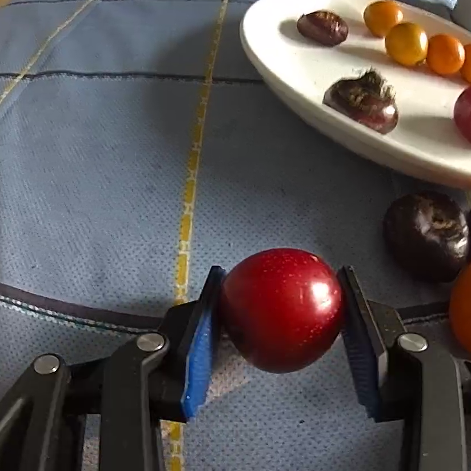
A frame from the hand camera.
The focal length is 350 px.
checking depth order, the dark chestnut near 426,232 or the red fruit near 280,307 nearer the camera?
red fruit

Jaw opening for the red fruit near 280,307 (m)? Digits only.
0.037

